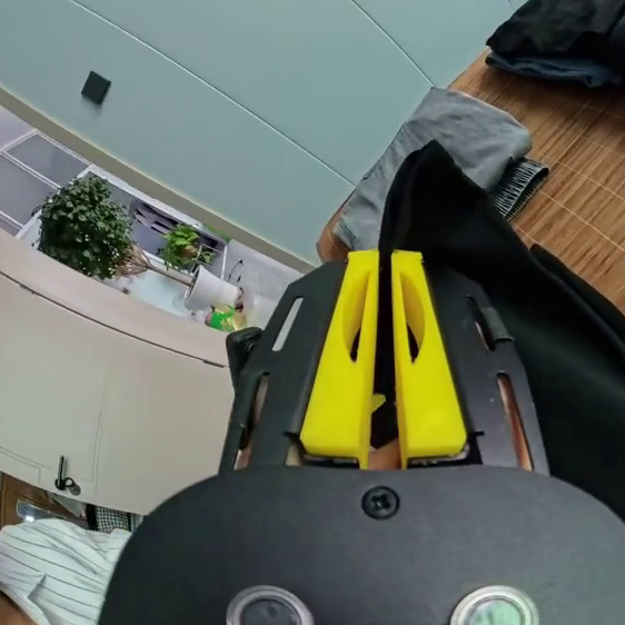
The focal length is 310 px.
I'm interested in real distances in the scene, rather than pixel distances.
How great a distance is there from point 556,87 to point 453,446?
2.188 feet

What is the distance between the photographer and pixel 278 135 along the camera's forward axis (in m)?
1.289

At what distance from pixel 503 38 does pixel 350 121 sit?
989mm

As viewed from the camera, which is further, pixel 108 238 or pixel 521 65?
pixel 108 238

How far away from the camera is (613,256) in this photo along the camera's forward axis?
0.249 m

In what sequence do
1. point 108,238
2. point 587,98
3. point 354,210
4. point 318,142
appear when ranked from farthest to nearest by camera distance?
point 108,238 → point 318,142 → point 354,210 → point 587,98

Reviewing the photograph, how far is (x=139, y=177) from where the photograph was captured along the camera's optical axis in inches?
51.63

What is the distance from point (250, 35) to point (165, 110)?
49.5cm

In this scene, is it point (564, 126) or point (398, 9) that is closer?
point (564, 126)

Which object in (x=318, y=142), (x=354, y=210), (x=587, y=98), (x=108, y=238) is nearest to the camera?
(x=587, y=98)

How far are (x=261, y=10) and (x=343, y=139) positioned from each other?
0.711 metres

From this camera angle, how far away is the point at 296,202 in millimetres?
1563

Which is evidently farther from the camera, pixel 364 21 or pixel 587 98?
pixel 364 21

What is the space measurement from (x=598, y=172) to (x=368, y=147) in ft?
4.234

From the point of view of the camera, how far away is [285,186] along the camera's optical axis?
1.483 metres

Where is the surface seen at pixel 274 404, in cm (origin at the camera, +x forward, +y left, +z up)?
(7.4, 1.0, -2.2)

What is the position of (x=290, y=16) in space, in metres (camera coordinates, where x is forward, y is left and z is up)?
(0.904, 0.169, 1.181)

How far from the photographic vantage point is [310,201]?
5.159 ft

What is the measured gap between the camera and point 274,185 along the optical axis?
1.474 meters

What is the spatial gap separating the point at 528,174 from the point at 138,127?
153.2 cm

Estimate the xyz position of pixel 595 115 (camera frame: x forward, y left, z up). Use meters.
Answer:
(0.279, -0.437, 0.307)

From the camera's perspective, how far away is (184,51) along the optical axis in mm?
971

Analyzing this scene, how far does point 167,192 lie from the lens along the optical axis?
55.36 inches
